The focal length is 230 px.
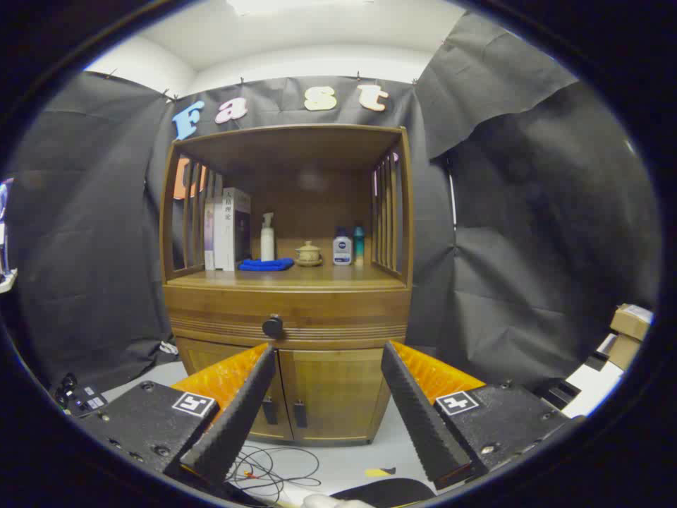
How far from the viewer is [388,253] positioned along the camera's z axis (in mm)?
582

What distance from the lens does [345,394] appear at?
1.495 ft

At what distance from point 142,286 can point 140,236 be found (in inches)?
14.00

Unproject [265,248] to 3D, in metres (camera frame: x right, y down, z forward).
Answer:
(-0.238, -0.023, 0.718)

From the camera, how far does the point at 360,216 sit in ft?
2.544

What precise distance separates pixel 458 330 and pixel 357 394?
0.613 meters

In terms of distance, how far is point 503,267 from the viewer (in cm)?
70.8

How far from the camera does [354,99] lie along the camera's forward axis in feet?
3.486

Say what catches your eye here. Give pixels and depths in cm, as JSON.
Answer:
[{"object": "cabinet", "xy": [288, 339], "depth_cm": 43.2}, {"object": "blue cloth", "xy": [265, 264], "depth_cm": 63.3}, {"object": "tabletop", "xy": [323, 279], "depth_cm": 53.2}]

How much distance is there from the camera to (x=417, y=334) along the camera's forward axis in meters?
1.072

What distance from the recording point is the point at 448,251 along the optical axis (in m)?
0.999

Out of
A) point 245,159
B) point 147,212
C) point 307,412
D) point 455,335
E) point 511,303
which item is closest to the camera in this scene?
point 307,412

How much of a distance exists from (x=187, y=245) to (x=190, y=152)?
0.294 m

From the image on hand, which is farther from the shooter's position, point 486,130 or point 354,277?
point 486,130

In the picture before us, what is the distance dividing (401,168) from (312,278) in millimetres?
353

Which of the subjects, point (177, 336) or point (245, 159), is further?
point (245, 159)

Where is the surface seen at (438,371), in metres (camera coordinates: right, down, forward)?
(0.053, 0.070, 0.095)

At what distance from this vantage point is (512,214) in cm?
66.9
